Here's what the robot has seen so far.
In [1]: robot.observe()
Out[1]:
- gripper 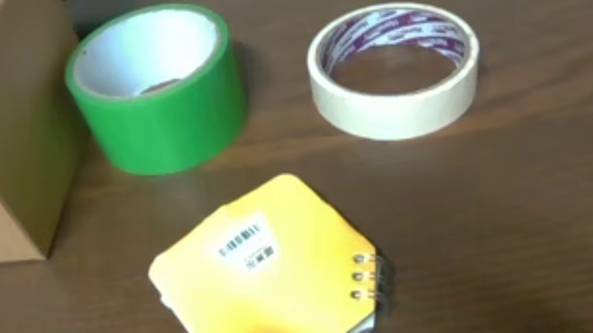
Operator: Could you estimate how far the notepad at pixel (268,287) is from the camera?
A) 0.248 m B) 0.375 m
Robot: A
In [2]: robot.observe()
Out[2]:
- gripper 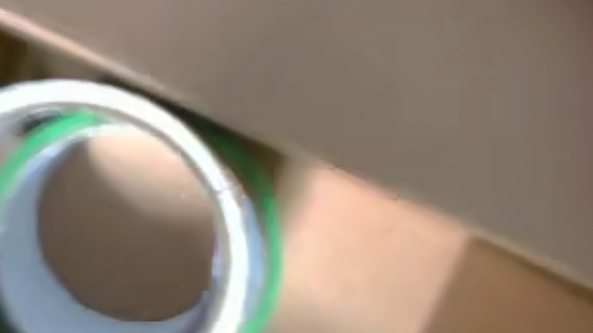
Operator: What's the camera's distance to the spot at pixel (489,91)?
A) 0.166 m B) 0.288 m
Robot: A
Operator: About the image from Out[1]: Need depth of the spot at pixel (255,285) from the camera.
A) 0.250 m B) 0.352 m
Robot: A
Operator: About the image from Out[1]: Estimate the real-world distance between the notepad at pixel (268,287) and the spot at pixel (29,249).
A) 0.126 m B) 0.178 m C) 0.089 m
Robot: A
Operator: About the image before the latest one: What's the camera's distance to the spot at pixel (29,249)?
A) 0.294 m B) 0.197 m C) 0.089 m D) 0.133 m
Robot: A
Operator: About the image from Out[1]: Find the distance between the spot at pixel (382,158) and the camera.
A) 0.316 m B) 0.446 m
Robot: A
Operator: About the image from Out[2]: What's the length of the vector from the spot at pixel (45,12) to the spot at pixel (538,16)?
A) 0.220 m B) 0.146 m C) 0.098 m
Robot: B
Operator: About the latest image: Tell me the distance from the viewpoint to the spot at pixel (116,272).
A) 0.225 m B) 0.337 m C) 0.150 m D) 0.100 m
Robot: A
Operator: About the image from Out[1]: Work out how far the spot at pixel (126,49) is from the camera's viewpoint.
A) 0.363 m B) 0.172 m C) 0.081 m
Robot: A
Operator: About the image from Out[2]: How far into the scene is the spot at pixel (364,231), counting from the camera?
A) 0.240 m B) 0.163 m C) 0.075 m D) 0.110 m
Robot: A
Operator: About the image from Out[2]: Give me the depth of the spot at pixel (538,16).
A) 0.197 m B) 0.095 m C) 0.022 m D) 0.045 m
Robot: A
